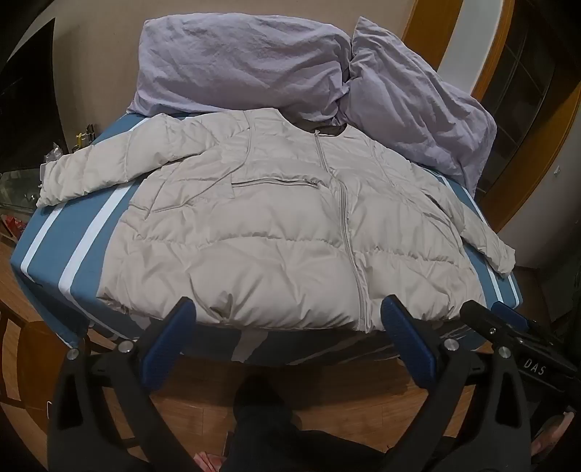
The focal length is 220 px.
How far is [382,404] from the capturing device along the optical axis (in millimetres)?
769

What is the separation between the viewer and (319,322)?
0.19 m

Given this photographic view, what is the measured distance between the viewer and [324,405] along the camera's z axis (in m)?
0.74

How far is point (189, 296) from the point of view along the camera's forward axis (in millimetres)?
176

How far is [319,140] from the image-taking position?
0.47 meters

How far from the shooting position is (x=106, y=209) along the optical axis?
0.26 m

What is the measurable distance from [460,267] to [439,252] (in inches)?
2.57

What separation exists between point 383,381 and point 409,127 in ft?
3.49

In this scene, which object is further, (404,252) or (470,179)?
(470,179)

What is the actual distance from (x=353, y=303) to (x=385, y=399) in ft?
3.28

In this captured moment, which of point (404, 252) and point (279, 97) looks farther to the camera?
point (279, 97)

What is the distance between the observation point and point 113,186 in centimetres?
28.4

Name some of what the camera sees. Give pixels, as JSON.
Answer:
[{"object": "striped bed", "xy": [73, 232]}]

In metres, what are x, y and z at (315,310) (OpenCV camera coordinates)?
(0.022, 0.063, 0.185)

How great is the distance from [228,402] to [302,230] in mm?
839

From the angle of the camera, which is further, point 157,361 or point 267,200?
point 267,200

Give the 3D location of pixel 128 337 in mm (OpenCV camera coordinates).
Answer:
(-233, 144, 236)

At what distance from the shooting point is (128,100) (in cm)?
56.1
